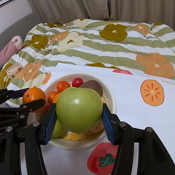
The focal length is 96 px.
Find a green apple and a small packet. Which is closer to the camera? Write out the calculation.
Green apple: pixel (79, 110), depth ≈ 8.8 cm
Small packet: pixel (14, 70), depth ≈ 68.1 cm
Depths: 8.8 < 68.1
Closer to the camera: green apple
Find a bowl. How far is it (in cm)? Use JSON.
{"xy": [110, 97], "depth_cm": 20.2}
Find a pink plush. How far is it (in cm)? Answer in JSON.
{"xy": [10, 49], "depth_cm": 76.0}
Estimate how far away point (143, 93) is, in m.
0.210
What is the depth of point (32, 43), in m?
0.882
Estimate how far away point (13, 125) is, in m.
0.104
